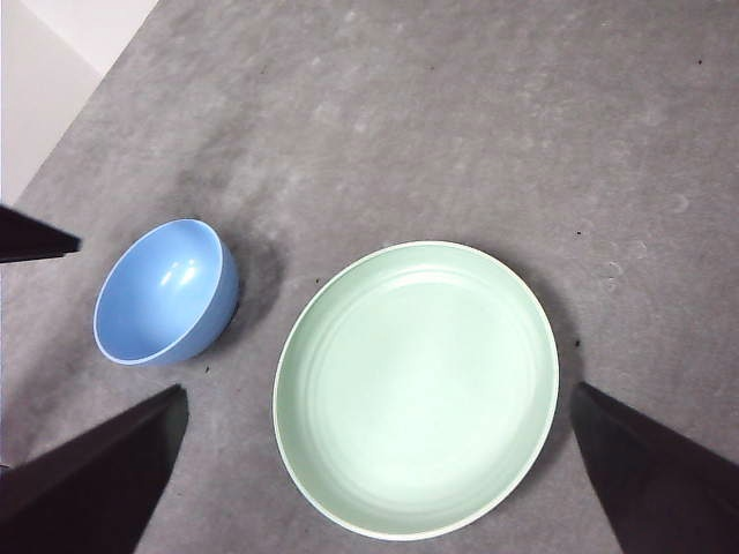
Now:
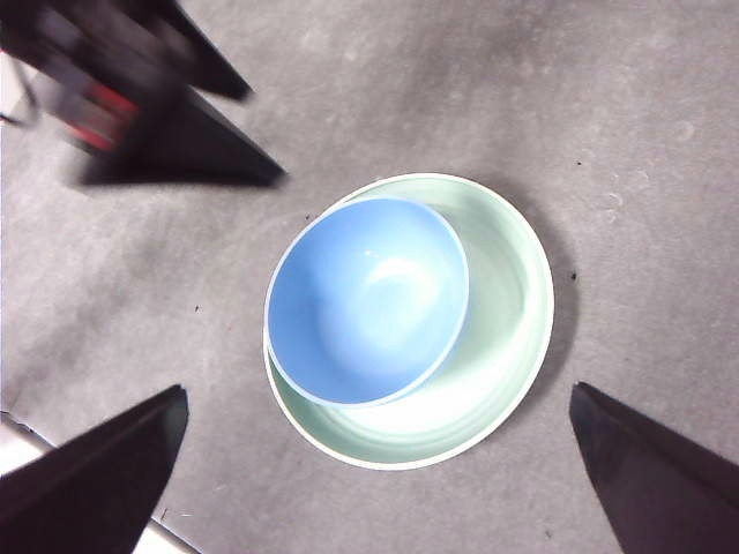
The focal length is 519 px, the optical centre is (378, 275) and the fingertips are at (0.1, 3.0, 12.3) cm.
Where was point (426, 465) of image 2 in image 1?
[435, 536]
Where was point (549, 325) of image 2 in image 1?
[555, 392]
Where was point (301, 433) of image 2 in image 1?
[309, 500]
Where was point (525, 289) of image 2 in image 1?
[531, 355]
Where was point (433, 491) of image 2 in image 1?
out of view
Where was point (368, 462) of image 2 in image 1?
[376, 531]
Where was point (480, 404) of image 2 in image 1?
[490, 470]
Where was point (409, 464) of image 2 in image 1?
[417, 535]
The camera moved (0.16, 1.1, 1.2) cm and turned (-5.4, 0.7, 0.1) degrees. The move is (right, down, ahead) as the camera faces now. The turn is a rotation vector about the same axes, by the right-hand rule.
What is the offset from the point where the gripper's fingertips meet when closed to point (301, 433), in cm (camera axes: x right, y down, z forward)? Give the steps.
In image 1: (309, 500)
Lens distortion: small
With the camera's turn undone = (309, 500) rotated by (5.4, -0.7, -0.1) degrees = (305, 444)
Disparity in y = 444 - 433 = 11 px
Pixels from centre = 444 - 275 = 169 px
Depth = (focal length * move down - pixels from centre * move ahead) / disparity = (519 * 1.1 - 169 * 1.2) / 11 = (570.9 - 202.8) / 11 = 368.1 / 11 = 33.5 cm
Right of the camera = (x - centre x) * depth / focal length = (301 - 378) * 33.5 / 519 = -5.0 cm
Down from the camera = (y - centre y) * depth / focal length = (433 - 275) * 33.5 / 519 = 10.2 cm
Offset = (right, down, depth) - fingertips = (-5.0, 10.2, 33.5) - (0.1, 3.0, 12.3) = (-5.1, 7.2, 21.2) cm
Between the fingers? no
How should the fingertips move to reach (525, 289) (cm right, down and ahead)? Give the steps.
In image 1: (531, 355)
Lens distortion: small
With the camera's turn undone = (531, 355) rotated by (5.4, -0.7, -0.1) degrees = (523, 305)
Disparity in y = 305 - 289 = 16 px
Pixels from centre = 305 - 275 = 30 px
Depth = (focal length * move down - pixels from centre * move ahead) / disparity = (519 * 1.1 - 30 * 1.2) / 16 = (570.9 - 36) / 16 = 534.9 / 16 = 33.4 cm
Right of the camera = (x - centre x) * depth / focal length = (525 - 378) * 33.4 / 519 = 9.5 cm
Down from the camera = (y - centre y) * depth / focal length = (289 - 275) * 33.4 / 519 = 0.9 cm
Offset = (right, down, depth) - fingertips = (9.5, 0.9, 33.4) - (0.1, 3.0, 12.3) = (9.4, -2.1, 21.1) cm
Between the fingers? no
